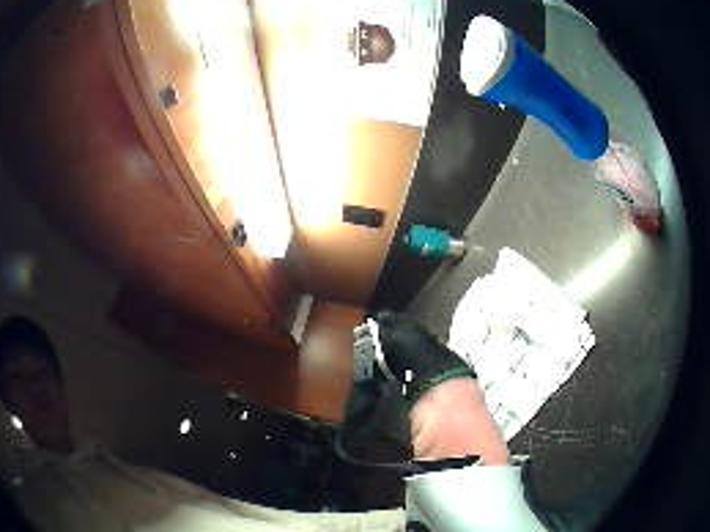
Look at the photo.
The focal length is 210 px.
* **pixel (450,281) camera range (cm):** 63
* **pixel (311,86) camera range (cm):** 35
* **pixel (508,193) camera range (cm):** 41
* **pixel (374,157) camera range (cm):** 48
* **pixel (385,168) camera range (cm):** 50
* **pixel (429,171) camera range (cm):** 48
